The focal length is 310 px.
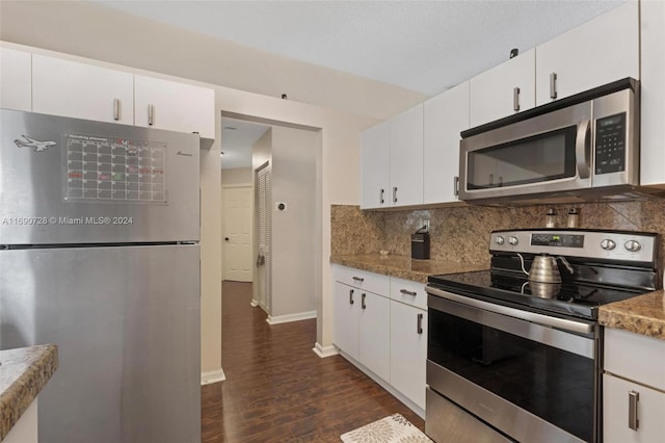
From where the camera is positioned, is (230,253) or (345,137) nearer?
(345,137)

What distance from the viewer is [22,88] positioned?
61.8 inches

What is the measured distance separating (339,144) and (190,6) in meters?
1.57

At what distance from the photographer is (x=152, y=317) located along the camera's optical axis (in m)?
1.42

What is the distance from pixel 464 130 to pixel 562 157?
628 millimetres

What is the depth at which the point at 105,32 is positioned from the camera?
2271 mm

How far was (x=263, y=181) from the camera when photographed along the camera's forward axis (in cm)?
457

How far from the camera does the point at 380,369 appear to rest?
227 centimetres

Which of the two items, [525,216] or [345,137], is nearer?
[525,216]

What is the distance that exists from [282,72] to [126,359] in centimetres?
265

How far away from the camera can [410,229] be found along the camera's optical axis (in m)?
2.96

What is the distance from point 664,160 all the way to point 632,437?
0.99 meters

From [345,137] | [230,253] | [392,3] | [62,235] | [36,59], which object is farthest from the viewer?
[230,253]

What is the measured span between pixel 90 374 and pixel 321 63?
3028mm

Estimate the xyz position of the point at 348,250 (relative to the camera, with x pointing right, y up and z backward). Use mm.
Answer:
(159, -282, -3070)

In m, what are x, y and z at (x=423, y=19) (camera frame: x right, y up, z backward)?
(0.70, 1.55, -2.38)

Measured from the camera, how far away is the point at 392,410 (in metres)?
2.07

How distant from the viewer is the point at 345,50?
9.37 feet

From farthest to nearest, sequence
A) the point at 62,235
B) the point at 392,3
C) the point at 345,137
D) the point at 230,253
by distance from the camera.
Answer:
the point at 230,253, the point at 345,137, the point at 392,3, the point at 62,235

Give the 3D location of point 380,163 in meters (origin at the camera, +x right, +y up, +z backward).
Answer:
(0.43, 0.51, -2.76)

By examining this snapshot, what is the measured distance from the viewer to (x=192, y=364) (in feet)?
4.93

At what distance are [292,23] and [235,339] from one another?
308 cm
